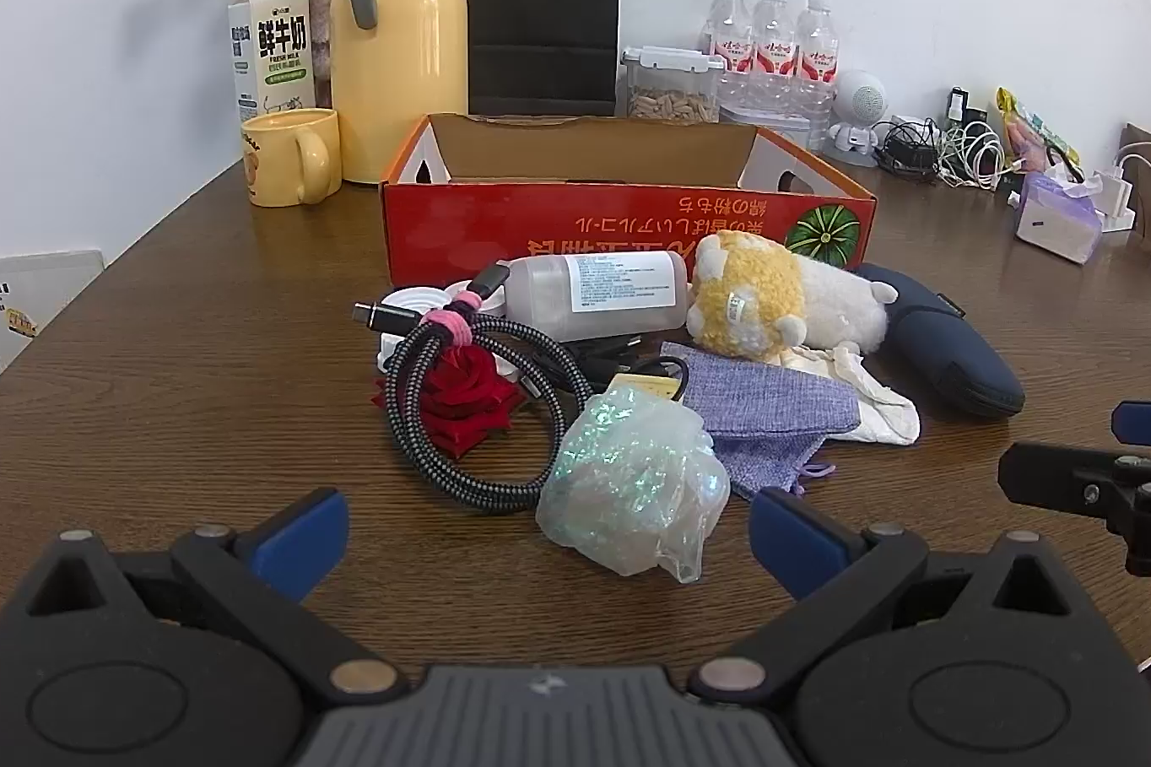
[request] How far away does the iridescent plastic bag near (636, 491) sit from the point where this was shot? In inches, please.
[reply] 8 in
[request] Who is nearer to the camera, the plush toy near (758, 297) or the box near (472, 191)?
[reply] the plush toy
[request] Is the iridescent plastic bag near (636, 491)'s width bigger than 1 in? Return a boolean.
[reply] true
